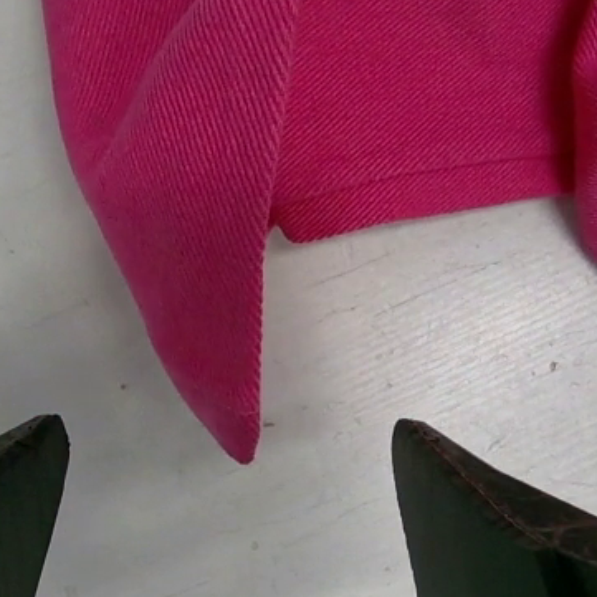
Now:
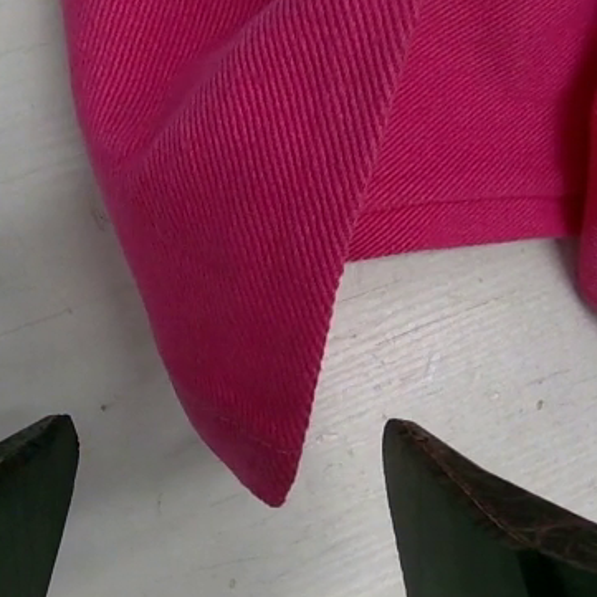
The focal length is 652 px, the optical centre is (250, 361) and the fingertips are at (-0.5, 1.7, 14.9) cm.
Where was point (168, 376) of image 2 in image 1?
[155, 352]
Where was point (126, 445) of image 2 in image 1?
[145, 420]
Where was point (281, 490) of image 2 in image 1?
[247, 448]
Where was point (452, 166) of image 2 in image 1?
[424, 137]
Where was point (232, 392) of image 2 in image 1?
[197, 362]
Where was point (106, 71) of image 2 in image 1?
[79, 89]
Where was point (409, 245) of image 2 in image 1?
[380, 217]
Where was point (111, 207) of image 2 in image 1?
[93, 207]
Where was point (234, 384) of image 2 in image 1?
[197, 354]
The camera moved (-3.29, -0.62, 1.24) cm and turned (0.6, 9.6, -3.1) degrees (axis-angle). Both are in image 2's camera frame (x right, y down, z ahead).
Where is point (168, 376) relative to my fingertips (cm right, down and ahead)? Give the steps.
In image 1: (155, 352)
Lens distortion: small
Without the rotation = (155, 352) rotated by (-0.6, -9.6, 3.1) degrees = (40, 350)
Disparity in x = 40 - 168 = -128 px
Pixels from centre = 40 - 250 = -210 px
Depth = (focal length * move right - pixels from centre * move ahead) / disparity = (652 * (-3.29) - (-210) * 1.24) / (-128) = (-2145.08 - (-260.4)) / (-128) = -1884.68 / (-128) = 14.7 cm
Right of the camera = (x - centre x) * depth / focal length = (168 - 250) * 14.7 / 652 = -1.8 cm
Down from the camera = (y - centre y) * depth / focal length = (376 - 361) * 14.7 / 652 = 0.3 cm
Offset = (right, down, depth) - fingertips = (-1.8, 0.3, 14.7) - (-0.5, 1.7, 14.9) = (-1.3, -1.4, -0.2) cm
Would closing now pinch that exact spot? maybe
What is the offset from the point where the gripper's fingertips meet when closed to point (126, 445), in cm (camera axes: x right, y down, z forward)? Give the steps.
In image 1: (145, 420)
Lens distortion: small
Without the rotation = (145, 420) rotated by (-0.6, -9.6, 3.1) degrees = (25, 421)
Disparity in x = 25 - 126 = -101 px
Pixels from centre = 25 - 250 = -225 px
Depth = (focal length * move right - pixels from centre * move ahead) / disparity = (652 * (-3.29) - (-225) * 1.24) / (-101) = (-2145.08 - (-279)) / (-101) = -1866.08 / (-101) = 18.5 cm
Right of the camera = (x - centre x) * depth / focal length = (126 - 250) * 18.5 / 652 = -3.5 cm
Down from the camera = (y - centre y) * depth / focal length = (445 - 361) * 18.5 / 652 = 2.4 cm
Offset = (right, down, depth) - fingertips = (-3.5, 2.4, 18.5) - (-0.5, 1.7, 14.9) = (-3.0, 0.7, 3.6) cm
Would closing now pinch that exact spot? no
